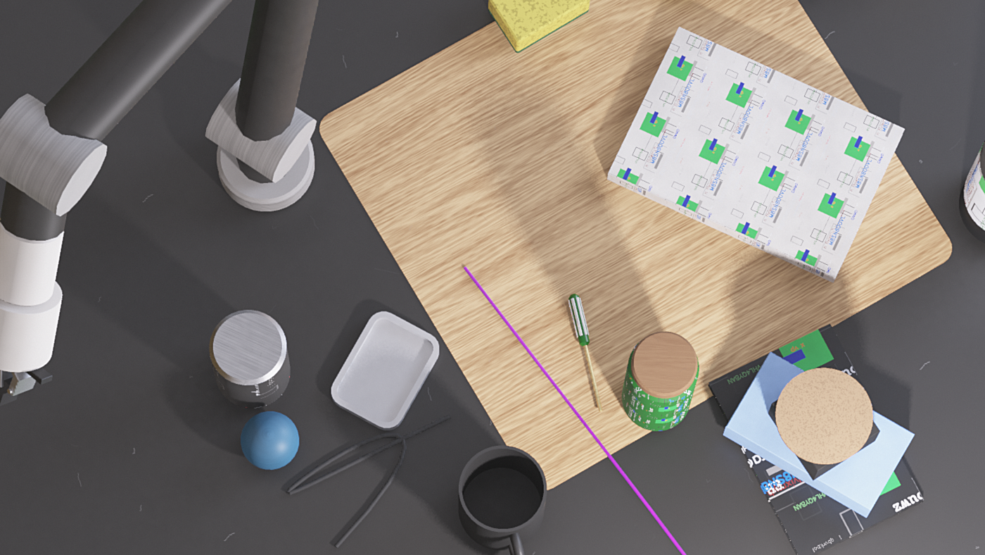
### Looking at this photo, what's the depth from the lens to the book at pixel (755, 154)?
12.8 feet

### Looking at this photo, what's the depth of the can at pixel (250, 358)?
12.3 feet

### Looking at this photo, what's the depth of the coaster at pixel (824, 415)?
12.3 feet

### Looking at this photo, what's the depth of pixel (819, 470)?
12.3 feet

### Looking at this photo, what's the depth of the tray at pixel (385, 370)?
12.7 feet

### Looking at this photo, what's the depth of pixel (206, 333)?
12.7 feet

